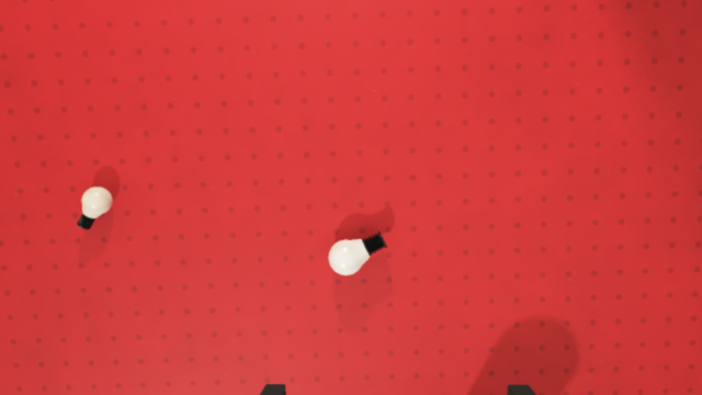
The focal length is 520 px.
Operator: How far away does the bulb at x=354, y=254 sit from the point where this was shot?
a. 30 inches
b. 17 inches
Robot: b.
Operator: Estimate, in the real 3D scene, the distance from the bulb at x=354, y=254 to pixel x=482, y=56.
a. 8 inches
b. 4 inches
c. 2 inches
Robot: a.
Operator: What is the Euclidean distance between pixel x=176, y=106 and pixel x=205, y=151? (Unit: inches) Round it.
Robot: 2 inches
Operator: Please determine how far apart pixel x=136, y=298 and pixel x=138, y=176 are.
a. 4 inches
b. 2 inches
c. 10 inches
Robot: a.
Operator: What's the depth to pixel x=205, y=151?
a. 12 inches
b. 18 inches
Robot: b.
Operator: depth from camera for pixel x=138, y=176
a. 18 inches
b. 52 inches
c. 31 inches
Robot: a.
Operator: Guess how far pixel x=136, y=298 is from the lens.
a. 6 inches
b. 9 inches
c. 13 inches
d. 19 inches
Robot: d.
